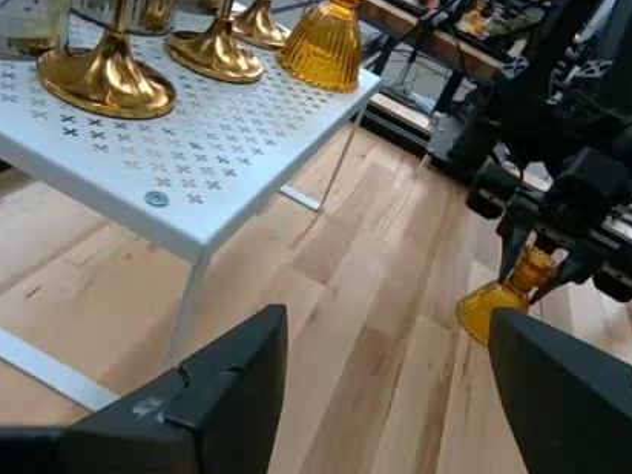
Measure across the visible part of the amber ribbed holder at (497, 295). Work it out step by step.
True size ~ 10.5 cm
Edges: (465, 329), (550, 259)
Size in pixels = sqrt((550 - 465)**2 + (329 - 259)**2) = 110 px
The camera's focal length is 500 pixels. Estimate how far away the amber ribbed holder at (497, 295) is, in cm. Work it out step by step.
Depth = focal length * true size / size in pixels = 500 * 10.5 / 110 = 47.7 cm
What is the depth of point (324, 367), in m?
0.387
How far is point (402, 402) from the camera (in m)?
0.391
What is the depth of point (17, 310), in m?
0.321
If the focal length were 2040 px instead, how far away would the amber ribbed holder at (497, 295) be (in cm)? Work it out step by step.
Depth = focal length * true size / size in pixels = 2040 * 10.5 / 110 = 194.7 cm
